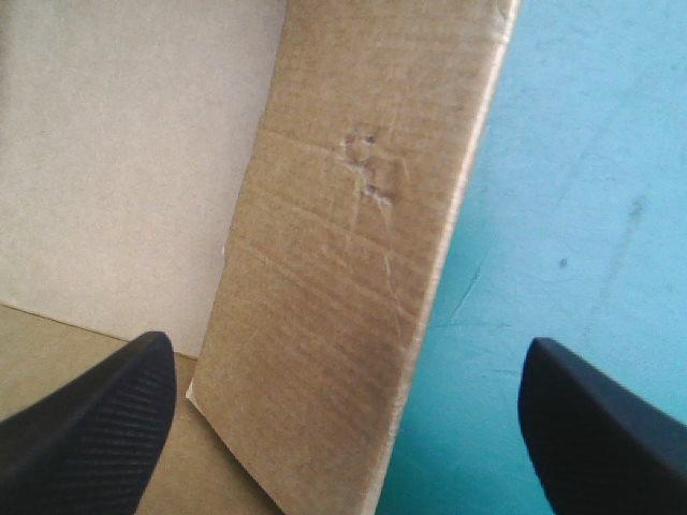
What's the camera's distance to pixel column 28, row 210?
25.4cm
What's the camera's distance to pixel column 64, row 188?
25.1cm
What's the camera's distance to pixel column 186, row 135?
24.2cm
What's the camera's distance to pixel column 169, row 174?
24.5cm
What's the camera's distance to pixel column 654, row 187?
22.3cm
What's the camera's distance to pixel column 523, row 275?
23.3cm
